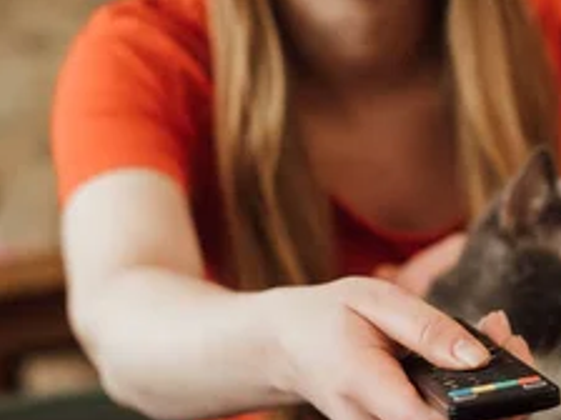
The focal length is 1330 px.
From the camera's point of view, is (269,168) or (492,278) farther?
(269,168)

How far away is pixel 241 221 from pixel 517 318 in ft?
0.82

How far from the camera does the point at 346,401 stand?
625 mm

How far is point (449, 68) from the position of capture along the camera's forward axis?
1064 mm

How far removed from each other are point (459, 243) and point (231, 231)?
18 centimetres

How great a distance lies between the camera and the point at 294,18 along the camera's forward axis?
3.54 ft

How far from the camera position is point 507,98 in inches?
39.7

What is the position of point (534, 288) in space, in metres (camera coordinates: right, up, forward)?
(0.16, -0.05, 0.84)

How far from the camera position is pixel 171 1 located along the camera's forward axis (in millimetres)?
1113

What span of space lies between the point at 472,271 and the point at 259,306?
0.68 ft

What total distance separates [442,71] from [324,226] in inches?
6.9

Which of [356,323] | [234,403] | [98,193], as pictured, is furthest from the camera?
[98,193]

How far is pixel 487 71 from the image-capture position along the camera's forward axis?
1.01 m

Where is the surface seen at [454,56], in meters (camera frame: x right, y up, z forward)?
(0.14, 0.12, 1.04)

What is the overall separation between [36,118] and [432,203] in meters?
3.27

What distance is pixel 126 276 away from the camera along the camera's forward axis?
85cm

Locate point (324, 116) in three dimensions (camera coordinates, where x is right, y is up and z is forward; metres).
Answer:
(0.04, 0.08, 1.09)

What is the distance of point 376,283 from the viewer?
65 cm

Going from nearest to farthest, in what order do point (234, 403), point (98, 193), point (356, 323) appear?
1. point (356, 323)
2. point (234, 403)
3. point (98, 193)

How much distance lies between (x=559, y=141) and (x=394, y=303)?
0.48 meters

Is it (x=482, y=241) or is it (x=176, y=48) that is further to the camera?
(x=176, y=48)

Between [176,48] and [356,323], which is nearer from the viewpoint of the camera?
[356,323]

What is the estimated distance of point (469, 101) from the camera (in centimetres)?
102
